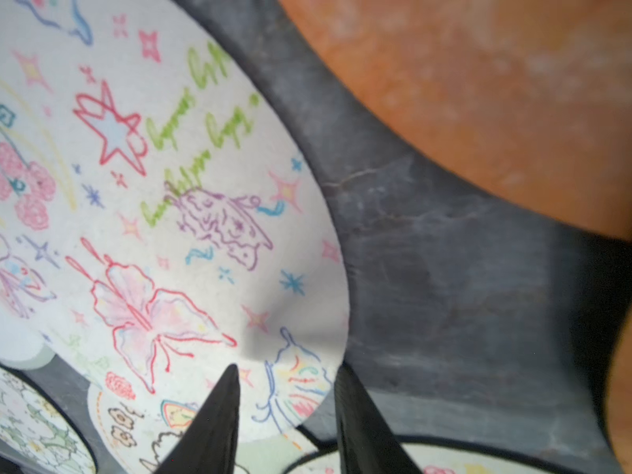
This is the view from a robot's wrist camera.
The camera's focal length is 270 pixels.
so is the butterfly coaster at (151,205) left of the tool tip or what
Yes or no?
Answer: yes
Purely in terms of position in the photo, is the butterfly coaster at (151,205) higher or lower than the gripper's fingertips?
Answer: higher
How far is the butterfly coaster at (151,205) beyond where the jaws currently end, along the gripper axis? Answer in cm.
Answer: 1.7 cm
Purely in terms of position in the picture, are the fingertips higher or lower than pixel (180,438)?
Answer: higher
